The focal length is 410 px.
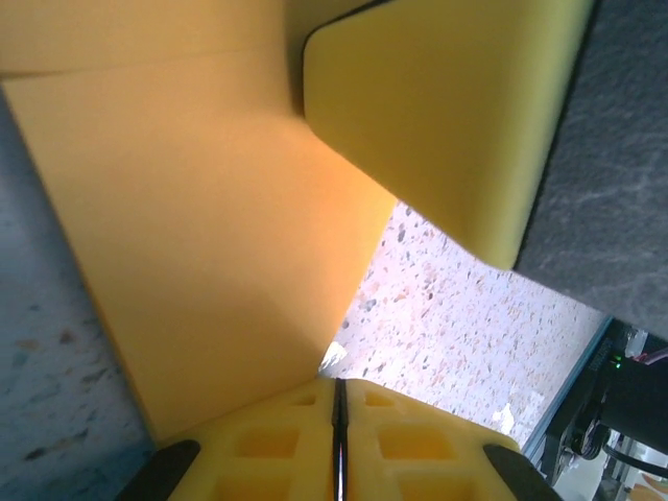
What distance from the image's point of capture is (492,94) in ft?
0.136

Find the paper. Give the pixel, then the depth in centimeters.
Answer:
[199, 229], 6.0 centimeters

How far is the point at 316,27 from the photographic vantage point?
0.065m

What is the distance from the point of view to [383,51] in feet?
0.166

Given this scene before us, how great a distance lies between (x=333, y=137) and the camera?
6.3cm

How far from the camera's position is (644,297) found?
0.155 ft

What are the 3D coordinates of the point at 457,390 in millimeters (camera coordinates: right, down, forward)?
(47, 53, 152)

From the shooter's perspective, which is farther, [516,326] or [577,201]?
[516,326]

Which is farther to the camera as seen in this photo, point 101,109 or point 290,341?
point 290,341

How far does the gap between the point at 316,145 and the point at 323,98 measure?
11 millimetres

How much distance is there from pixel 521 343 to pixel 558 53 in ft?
0.598

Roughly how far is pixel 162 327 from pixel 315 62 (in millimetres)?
46

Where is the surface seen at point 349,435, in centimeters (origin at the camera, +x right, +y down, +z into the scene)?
(0.2, 3.0, 6.5)

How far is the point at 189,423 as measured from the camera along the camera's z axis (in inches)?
2.68

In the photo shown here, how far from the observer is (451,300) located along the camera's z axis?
0.421 feet

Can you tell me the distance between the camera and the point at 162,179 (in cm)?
5.5

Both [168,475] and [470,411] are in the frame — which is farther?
[470,411]

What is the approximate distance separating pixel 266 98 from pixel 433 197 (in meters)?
0.031
